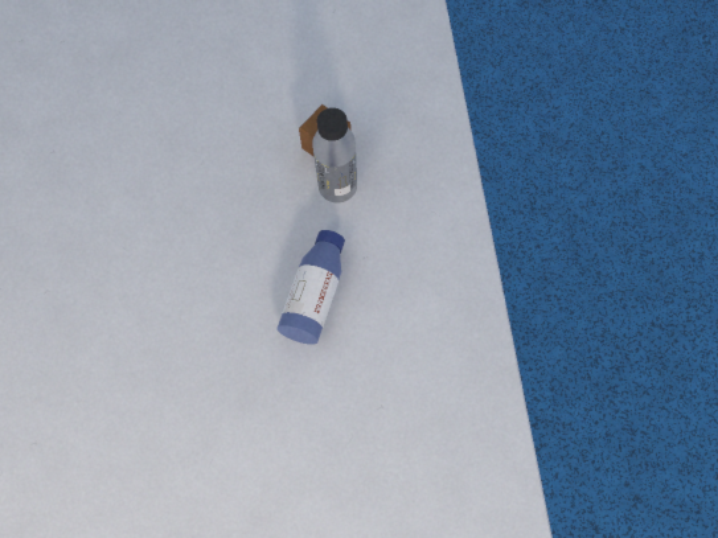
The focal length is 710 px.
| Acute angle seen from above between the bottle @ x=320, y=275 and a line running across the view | 73° |
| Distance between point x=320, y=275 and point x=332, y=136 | 14 cm |
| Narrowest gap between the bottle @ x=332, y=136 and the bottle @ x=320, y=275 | 5 cm |
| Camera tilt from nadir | 25° |
